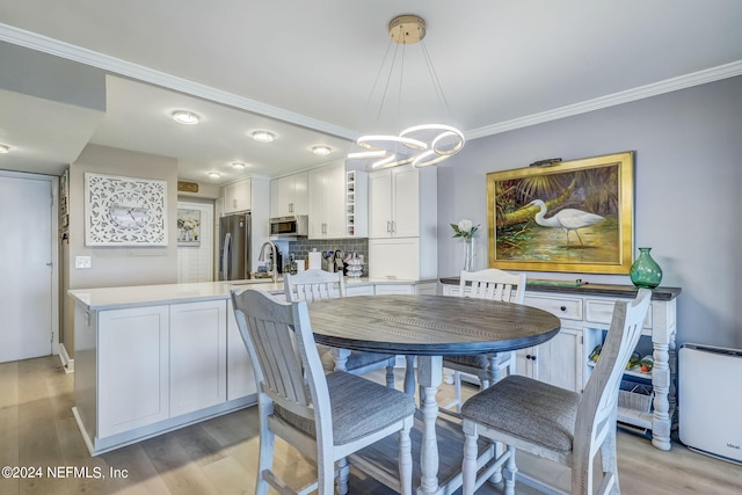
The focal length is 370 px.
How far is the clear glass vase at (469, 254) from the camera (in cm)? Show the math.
Opposite edges: (470, 238), (469, 271)
Real size: about 32.0 cm
Apparent size = sqrt((470 - 469)^2 + (271 - 238)^2) = 33 px
Distance from the camera = focal length * real size / apparent size = 370 * 32.0 / 33 = 358.8 cm
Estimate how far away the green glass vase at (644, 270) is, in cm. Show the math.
Opposite edges: (646, 247), (646, 288)
Real size: about 27.3 cm
Apparent size = 288 - 247 = 41 px
Distance from the camera = focal length * real size / apparent size = 370 * 27.3 / 41 = 246.4 cm
